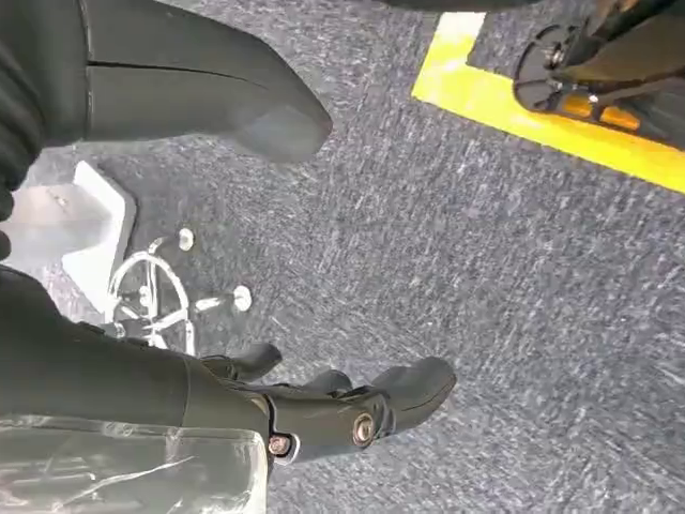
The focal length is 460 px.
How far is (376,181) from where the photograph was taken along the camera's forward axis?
0.744 m

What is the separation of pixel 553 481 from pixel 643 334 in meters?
0.225

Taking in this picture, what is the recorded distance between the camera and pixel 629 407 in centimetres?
55.2

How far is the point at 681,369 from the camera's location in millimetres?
522

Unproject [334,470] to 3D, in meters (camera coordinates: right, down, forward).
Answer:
(-0.015, 0.380, 0.819)

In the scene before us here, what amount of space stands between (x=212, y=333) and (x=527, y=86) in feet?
2.490

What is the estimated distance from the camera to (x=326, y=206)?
0.803m

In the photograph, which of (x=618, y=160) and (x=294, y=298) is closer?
(x=618, y=160)

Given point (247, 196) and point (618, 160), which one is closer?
point (618, 160)

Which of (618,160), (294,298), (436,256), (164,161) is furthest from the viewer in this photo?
(164,161)

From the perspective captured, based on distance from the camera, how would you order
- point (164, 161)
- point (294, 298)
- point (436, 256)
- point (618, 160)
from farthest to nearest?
point (164, 161)
point (294, 298)
point (436, 256)
point (618, 160)

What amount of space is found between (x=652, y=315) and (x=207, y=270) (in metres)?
0.795

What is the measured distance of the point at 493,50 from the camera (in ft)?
2.066

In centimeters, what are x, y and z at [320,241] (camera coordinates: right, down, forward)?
(-3.9, -2.7, 81.4)

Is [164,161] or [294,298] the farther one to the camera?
[164,161]

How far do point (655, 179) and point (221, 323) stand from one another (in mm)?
794

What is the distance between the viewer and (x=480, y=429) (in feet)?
2.166

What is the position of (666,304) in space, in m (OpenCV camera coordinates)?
(0.365, 0.054, 0.528)

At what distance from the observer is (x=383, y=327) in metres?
0.746

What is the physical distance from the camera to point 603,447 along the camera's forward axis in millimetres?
571

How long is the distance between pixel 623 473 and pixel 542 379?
13.6 centimetres

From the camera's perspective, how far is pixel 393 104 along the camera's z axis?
720mm

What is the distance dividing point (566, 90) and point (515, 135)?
8.3 centimetres
